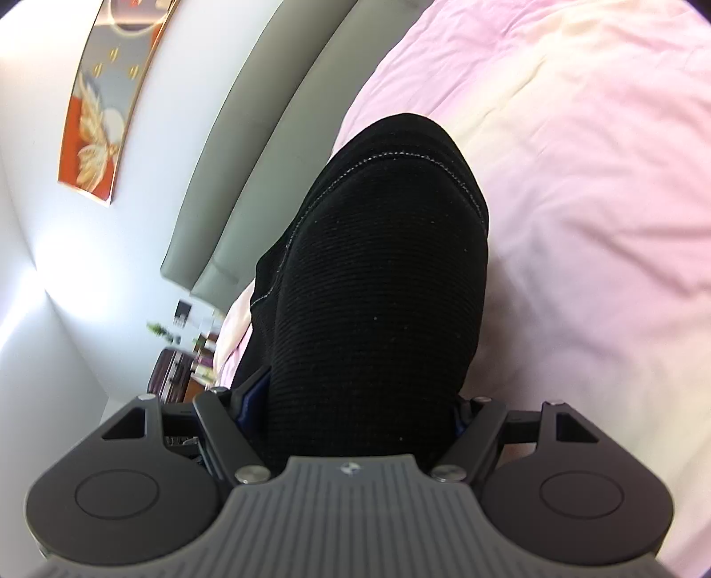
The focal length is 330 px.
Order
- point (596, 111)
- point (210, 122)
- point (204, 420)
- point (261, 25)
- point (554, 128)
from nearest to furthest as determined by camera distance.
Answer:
point (204, 420) < point (596, 111) < point (554, 128) < point (261, 25) < point (210, 122)

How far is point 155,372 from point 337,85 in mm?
2084

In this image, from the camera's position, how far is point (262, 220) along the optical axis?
1199 mm

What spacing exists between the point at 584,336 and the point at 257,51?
3.795ft

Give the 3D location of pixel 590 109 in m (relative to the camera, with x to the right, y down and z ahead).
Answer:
(0.231, -0.186, 0.220)

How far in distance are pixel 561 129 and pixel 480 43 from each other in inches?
12.70

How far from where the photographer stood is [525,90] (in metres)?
0.313

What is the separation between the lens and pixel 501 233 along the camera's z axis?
0.292 meters

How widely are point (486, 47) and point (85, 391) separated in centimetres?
371.8

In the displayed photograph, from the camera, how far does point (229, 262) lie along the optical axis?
138.0cm

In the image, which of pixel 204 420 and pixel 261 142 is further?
pixel 261 142

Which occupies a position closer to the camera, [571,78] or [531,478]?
[531,478]

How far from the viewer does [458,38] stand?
17.42 inches

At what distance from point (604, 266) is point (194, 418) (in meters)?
0.260

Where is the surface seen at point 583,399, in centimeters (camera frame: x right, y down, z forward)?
(15.3, 6.5, 17.4)

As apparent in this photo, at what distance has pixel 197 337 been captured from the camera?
208.1 cm

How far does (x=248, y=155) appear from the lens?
1.089 metres

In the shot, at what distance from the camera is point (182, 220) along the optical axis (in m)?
1.351

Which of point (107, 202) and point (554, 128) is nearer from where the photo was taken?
point (554, 128)

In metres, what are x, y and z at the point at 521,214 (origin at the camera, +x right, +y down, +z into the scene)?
(0.160, -0.081, 0.278)

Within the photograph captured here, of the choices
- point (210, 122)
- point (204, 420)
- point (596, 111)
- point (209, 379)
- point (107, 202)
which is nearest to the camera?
point (204, 420)

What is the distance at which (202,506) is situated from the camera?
4.6 centimetres

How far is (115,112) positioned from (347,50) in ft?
3.446
